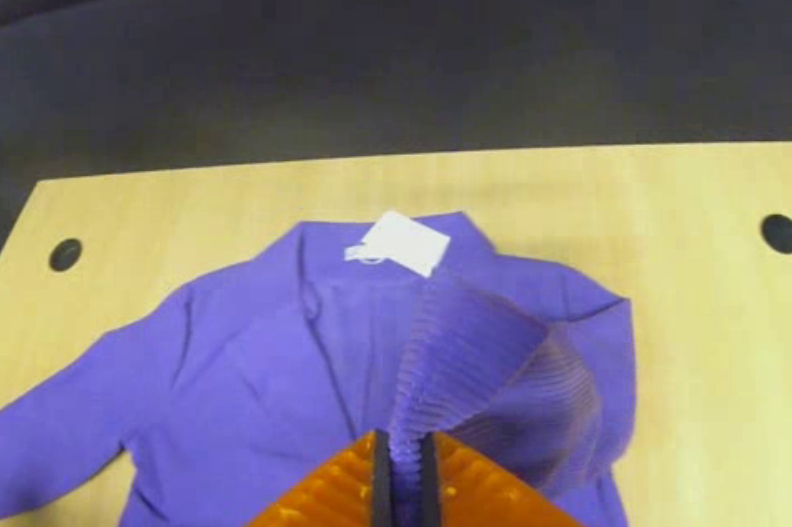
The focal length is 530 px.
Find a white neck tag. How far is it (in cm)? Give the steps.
Pixel: (396, 243)
Edge pixels: (365, 235), (444, 252)
Size in the image = sqrt((444 - 365)^2 + (252 - 235)^2) = 81 px
True size ≈ 7.9 cm
Depth = focal length * true size / size in the image = 530 * 7.9 / 81 = 51.7 cm
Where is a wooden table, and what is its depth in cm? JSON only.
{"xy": [766, 396], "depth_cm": 35.2}
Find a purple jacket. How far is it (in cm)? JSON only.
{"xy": [250, 379], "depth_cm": 42.1}
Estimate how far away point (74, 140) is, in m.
0.537
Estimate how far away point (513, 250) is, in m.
0.499
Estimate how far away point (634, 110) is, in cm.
48.3
